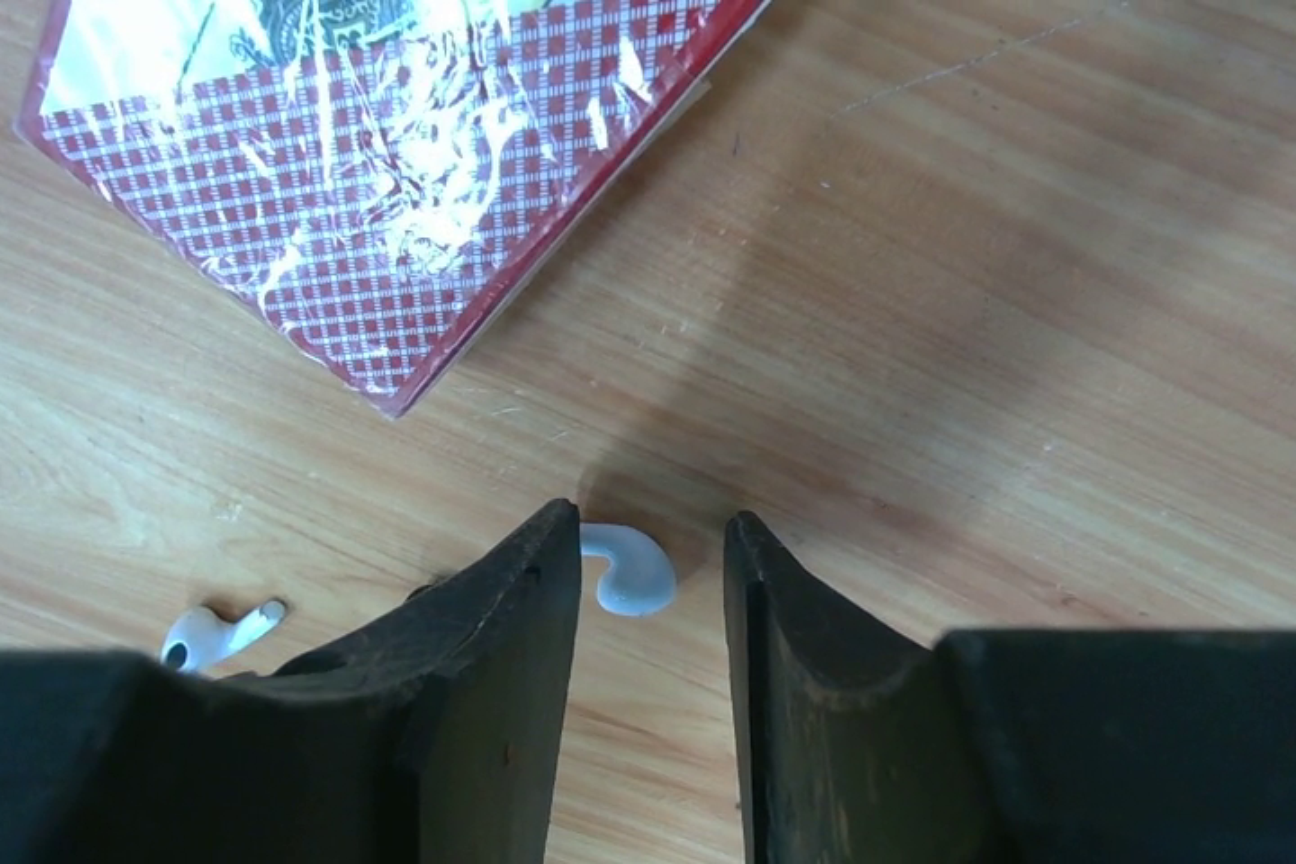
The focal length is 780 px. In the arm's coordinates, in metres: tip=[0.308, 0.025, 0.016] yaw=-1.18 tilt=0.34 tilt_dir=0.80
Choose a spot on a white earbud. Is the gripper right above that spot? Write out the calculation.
White earbud: at (202, 639)
Going straight down, the gripper lands at: (652, 508)
Offset right in the picture ≈ -0.111 m
Offset up in the picture ≈ -0.047 m
Picture right, in the arm's axes = (cos(yaw), sin(yaw)) = (cos(-1.18), sin(-1.18)) = (0.381, -0.925)
Picture up, in the arm's axes = (-sin(yaw), cos(yaw)) = (0.925, 0.381)
Move = offset right × picture right + offset up × picture up = -0.111 × (0.381, -0.925) + (-0.047) × (0.925, 0.381) = (-0.086, 0.085) m
New position = tip + move = (0.308, 0.025) + (-0.086, 0.085) = (0.222, 0.110) m
Distance to move = √((-0.086)² + 0.085²) = 0.121 m
Lined up (within 0.02 m)? 0.121 ≥ 0.02, so no
